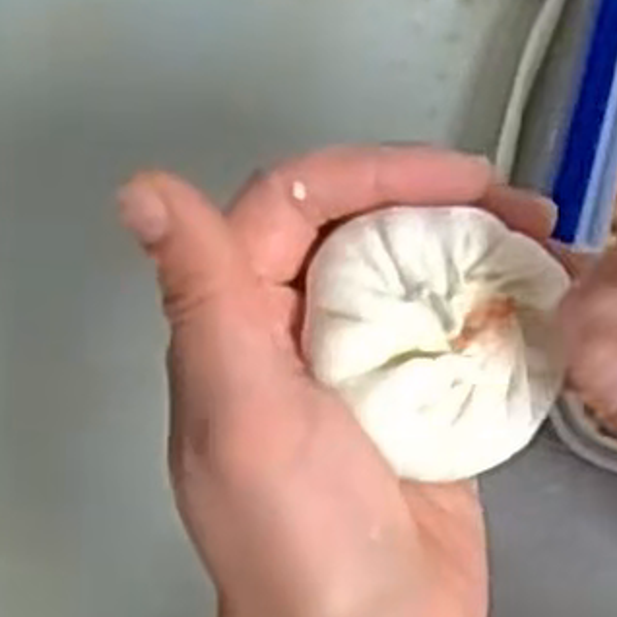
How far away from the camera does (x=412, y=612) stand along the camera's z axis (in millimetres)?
299

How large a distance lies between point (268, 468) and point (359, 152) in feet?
0.27

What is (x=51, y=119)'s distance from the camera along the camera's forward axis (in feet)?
1.94

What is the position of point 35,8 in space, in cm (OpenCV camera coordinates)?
(-12.3, -13.6, 61.2)

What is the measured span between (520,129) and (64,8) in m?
0.21

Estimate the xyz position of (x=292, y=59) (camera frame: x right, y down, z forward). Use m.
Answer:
(-0.008, -0.111, 0.612)

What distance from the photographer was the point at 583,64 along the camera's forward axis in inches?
21.78

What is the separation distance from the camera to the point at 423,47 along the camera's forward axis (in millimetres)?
605

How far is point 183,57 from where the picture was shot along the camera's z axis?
0.61 m

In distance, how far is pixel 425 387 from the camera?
0.30 metres

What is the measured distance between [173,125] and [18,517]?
0.609 feet

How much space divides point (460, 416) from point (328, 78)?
33.1cm

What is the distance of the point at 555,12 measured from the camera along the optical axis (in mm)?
575

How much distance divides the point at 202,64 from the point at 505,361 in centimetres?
34.1

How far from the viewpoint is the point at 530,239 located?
31.8cm

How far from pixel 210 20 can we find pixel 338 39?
58 mm

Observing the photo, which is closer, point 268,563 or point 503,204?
point 268,563

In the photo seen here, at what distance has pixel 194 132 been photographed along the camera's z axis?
60.3 cm

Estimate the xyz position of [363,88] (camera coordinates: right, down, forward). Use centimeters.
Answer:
(2.4, -9.7, 60.4)
